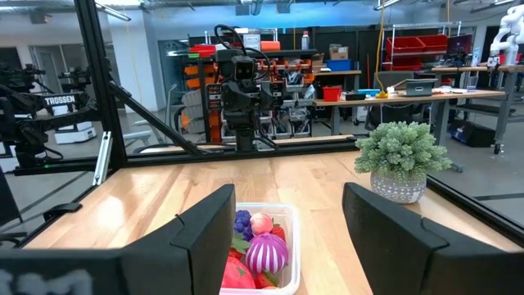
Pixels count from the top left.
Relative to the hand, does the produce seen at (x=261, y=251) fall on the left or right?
left
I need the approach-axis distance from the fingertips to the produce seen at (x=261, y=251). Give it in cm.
15.3
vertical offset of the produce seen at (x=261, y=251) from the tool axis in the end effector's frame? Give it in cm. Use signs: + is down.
16.6
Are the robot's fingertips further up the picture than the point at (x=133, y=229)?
yes
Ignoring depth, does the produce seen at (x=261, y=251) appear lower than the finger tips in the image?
yes
